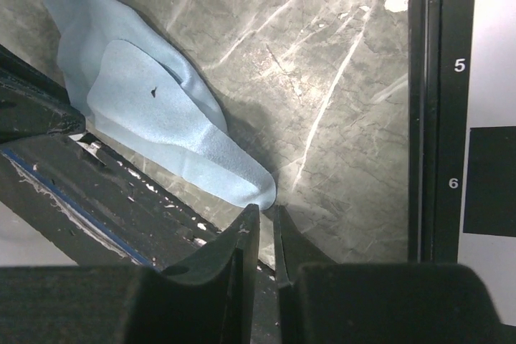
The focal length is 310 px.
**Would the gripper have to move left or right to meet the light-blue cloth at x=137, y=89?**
left

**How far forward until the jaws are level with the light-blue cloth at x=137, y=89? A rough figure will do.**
approx. 4 cm

